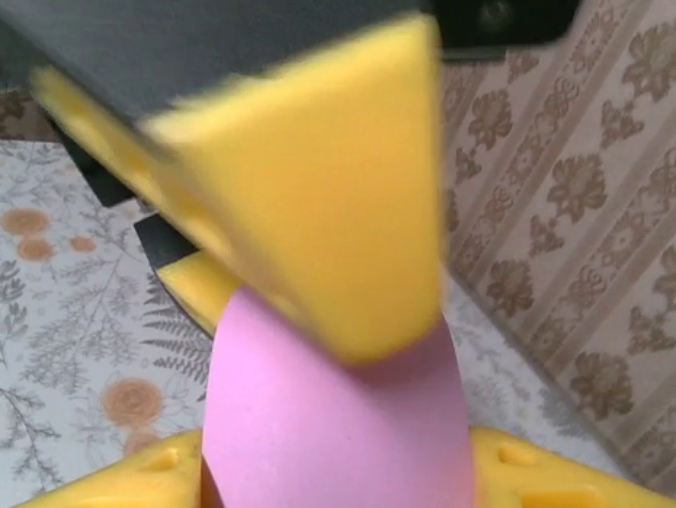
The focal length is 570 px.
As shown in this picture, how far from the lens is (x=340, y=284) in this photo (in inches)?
2.67

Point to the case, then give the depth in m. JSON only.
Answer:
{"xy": [330, 453], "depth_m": 0.079}

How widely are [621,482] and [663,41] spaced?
0.543 meters

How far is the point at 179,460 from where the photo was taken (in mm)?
82

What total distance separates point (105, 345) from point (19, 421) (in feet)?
0.270

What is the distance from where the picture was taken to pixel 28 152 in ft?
1.909

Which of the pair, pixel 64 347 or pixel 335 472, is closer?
pixel 335 472

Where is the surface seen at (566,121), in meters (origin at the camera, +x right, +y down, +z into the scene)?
(0.235, -0.136, 0.584)

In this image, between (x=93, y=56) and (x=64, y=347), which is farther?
(x=64, y=347)

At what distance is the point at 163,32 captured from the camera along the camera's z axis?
63mm

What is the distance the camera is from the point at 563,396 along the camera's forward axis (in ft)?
1.867

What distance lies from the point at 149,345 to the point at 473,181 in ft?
1.414

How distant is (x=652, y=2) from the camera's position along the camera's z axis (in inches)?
20.05

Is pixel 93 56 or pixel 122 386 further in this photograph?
pixel 122 386

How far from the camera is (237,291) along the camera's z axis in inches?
3.62

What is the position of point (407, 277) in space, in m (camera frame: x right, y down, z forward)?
(0.009, 0.003, 0.070)

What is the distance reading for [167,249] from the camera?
0.133 m
